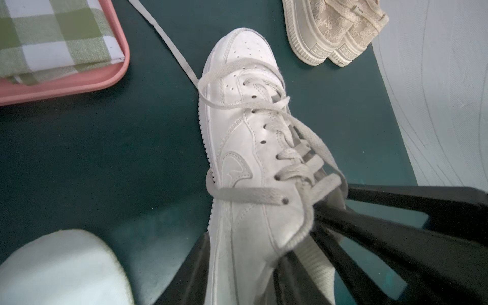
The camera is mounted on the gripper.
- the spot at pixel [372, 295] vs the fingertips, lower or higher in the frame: Lower.
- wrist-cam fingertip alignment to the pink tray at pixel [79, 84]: Left 12 cm / up 7 cm.
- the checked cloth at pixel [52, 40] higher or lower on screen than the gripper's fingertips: Higher.
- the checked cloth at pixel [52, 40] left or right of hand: Left.
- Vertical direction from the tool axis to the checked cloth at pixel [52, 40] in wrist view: Up.
